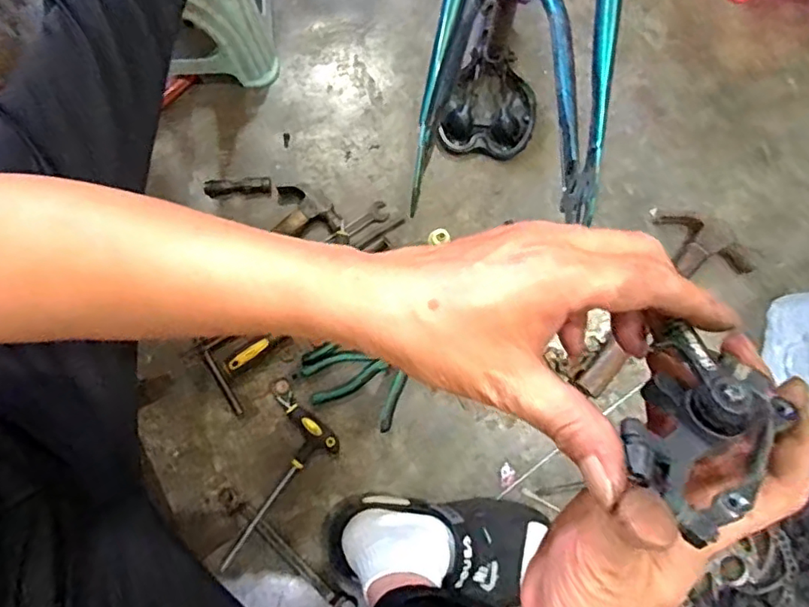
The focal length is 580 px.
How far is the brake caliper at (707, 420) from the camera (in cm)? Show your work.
Edge pixels: (774, 384), (679, 531)
True span ≈ 7.3 cm
Apparent span = √((774 − 679)² + (531 − 384)²) = 175 px
Depth = focal length × true span ÷ apparent span = 580 × 7.3 ÷ 175 = 24.2 cm
